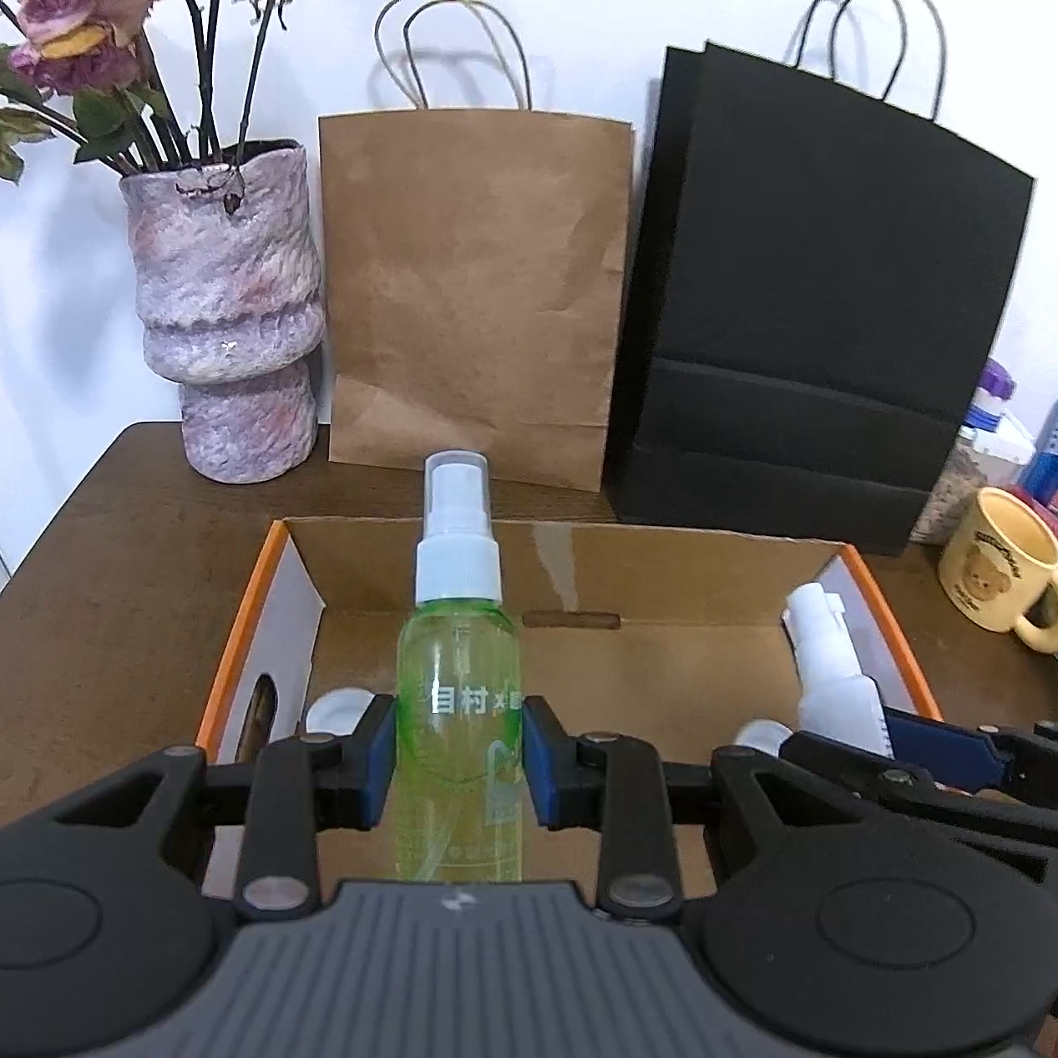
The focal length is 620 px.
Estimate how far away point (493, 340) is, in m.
0.40
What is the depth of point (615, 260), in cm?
36.6
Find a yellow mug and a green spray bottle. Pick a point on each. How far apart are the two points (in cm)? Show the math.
Yellow mug: at (972, 567), depth ≈ 36.3 cm
Green spray bottle: at (457, 714), depth ≈ 13.6 cm
Gap across the image ≈ 39.8 cm
Depth gap = 36.3 - 13.6 = 22.7 cm
Total distance = √(gap across the image² + depth gap²) = √(39.8² + 22.7²) = 45.8 cm
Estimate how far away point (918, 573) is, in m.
0.41
